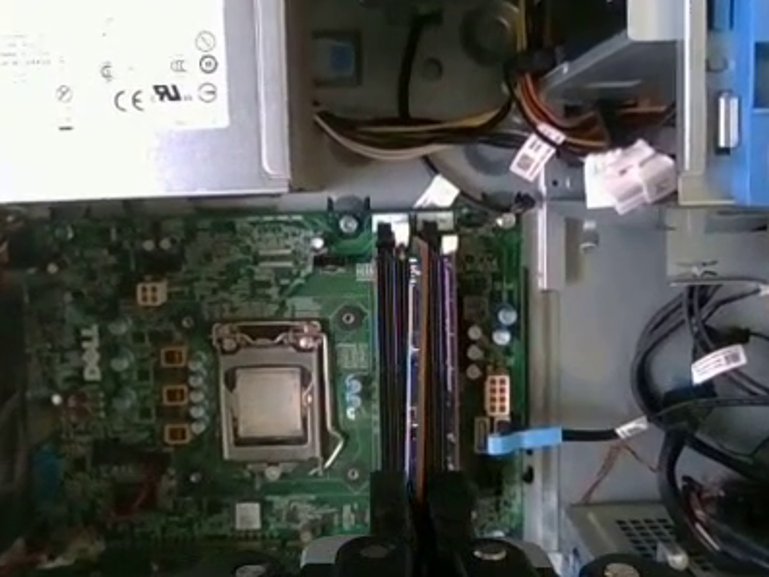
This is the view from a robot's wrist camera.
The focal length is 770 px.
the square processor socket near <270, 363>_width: 49mm
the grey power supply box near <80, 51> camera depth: 205mm
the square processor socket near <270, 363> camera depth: 354mm
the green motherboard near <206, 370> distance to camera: 358mm
